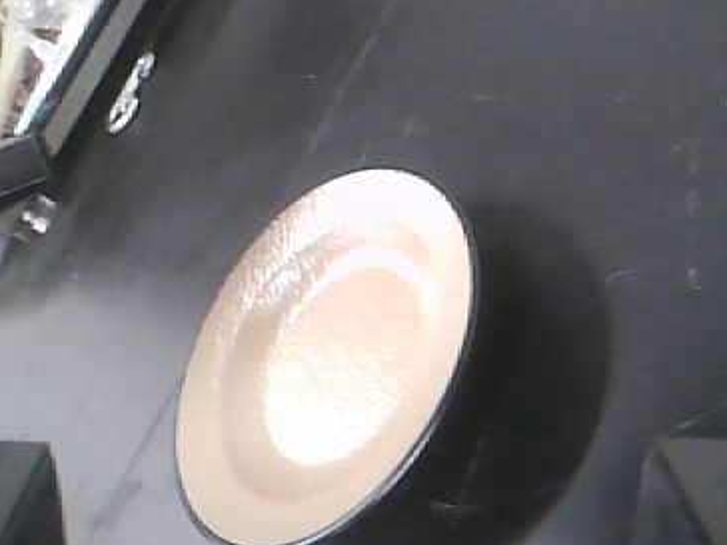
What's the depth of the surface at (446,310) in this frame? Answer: ~47.7 cm
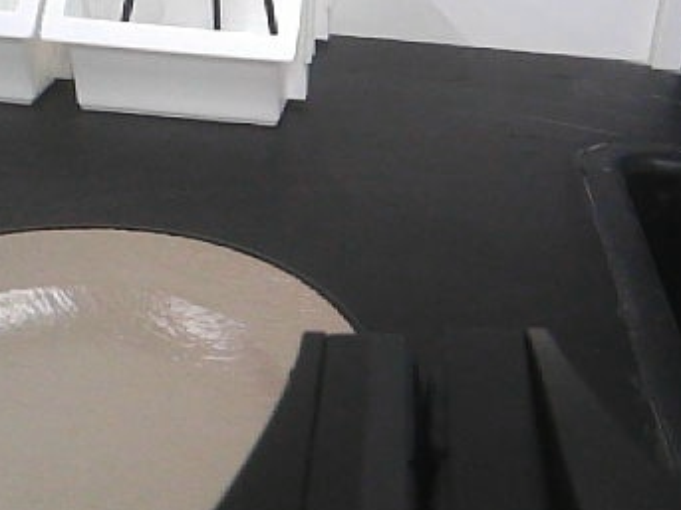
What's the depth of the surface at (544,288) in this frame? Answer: ~48.7 cm
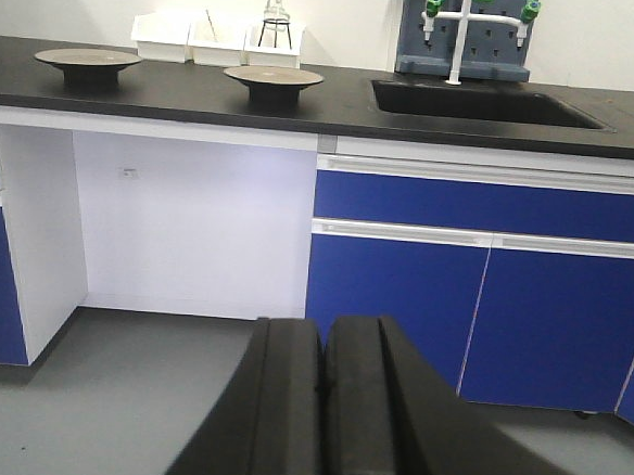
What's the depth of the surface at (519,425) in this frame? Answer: ~138.6 cm
